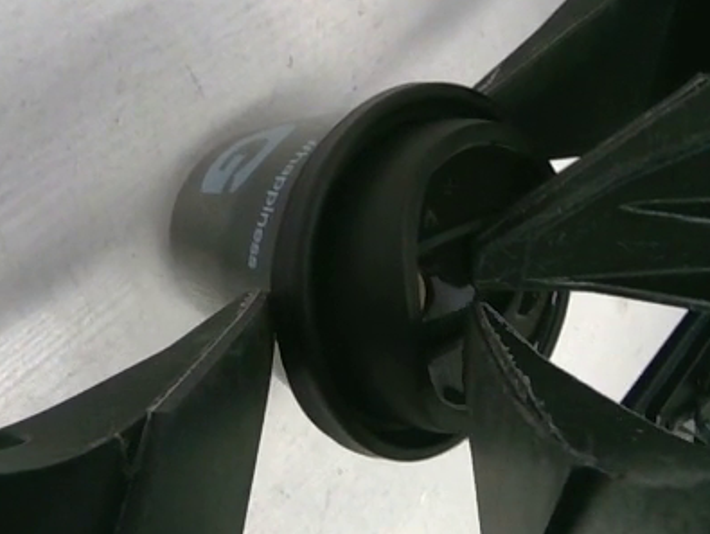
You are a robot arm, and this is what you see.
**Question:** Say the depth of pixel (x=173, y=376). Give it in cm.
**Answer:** approx. 10.0cm

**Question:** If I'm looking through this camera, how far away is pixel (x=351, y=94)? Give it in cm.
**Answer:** approx. 25.9cm

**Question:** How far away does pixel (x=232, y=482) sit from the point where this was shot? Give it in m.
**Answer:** approx. 0.119m

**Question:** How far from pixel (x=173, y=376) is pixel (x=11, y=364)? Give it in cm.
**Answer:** approx. 12.6cm

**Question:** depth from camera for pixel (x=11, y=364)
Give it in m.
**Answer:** approx. 0.204m

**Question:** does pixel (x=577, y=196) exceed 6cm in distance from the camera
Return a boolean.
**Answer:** true

